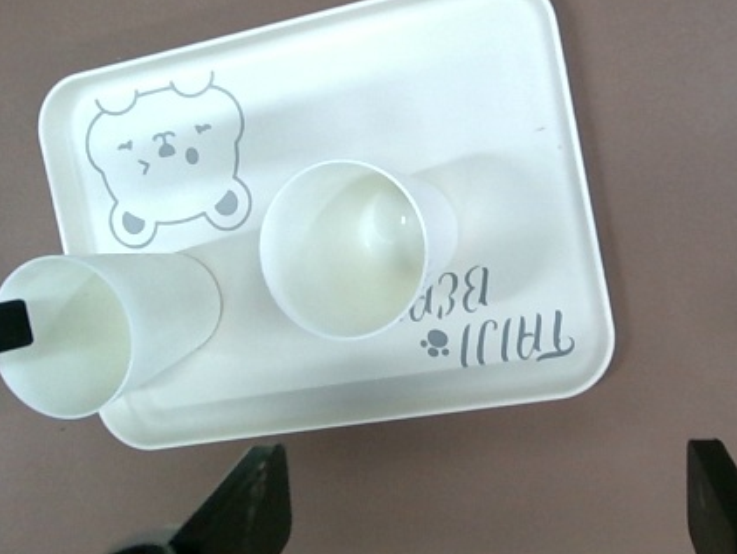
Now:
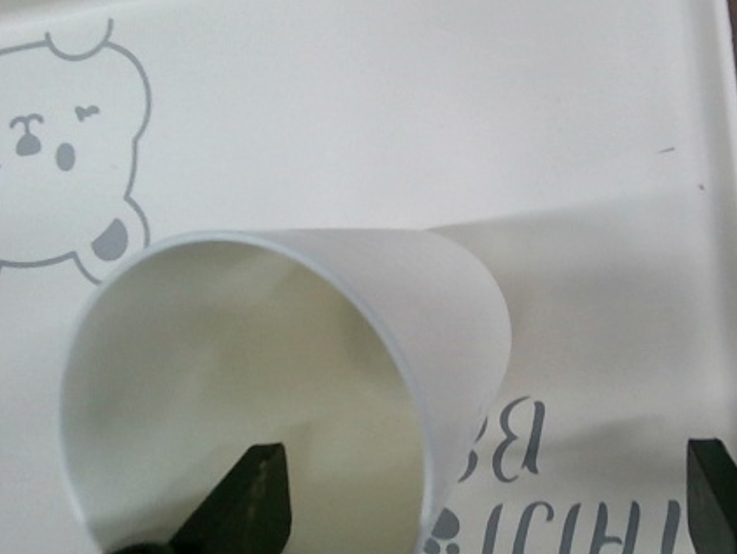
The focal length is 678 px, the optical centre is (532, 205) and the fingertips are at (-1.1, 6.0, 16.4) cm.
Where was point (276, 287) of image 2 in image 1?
[337, 222]
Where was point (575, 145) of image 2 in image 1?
[491, 128]
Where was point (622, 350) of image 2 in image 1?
[525, 235]
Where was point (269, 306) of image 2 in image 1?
[334, 232]
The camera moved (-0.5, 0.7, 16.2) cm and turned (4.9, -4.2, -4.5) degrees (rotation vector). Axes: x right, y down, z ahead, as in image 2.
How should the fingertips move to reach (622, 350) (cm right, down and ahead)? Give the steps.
In image 1: (525, 235)
Lens distortion: small
Corrected for the turn = (525, 235) rotated by (-4.9, 4.2, 4.5) degrees = (570, 295)
Parallax in y = 295 − 350 = -55 px
Pixels from centre = 295 − 205 = 90 px
Depth = (focal length × move down − pixels from centre × move ahead) / parallax = (678 × 0.7 − 90 × 16.2) / (-55) = (474.6 − 1458) / (-55) = -983.4 / (-55) = 17.9 cm
Right of the camera = (x − centre x) × depth / focal length = (622 − 532) × 17.9 / 678 = 2.4 cm
Down from the camera = (y − centre y) × depth / focal length = (350 − 205) × 17.9 / 678 = 3.8 cm
From the fingertips = (right, down, depth) − fingertips = (2.4, 3.8, 17.9) − (-1.1, 6.0, 16.4) = (3.5, -2.2, 1.5) cm
Would the fingertips close on that exact spot? no
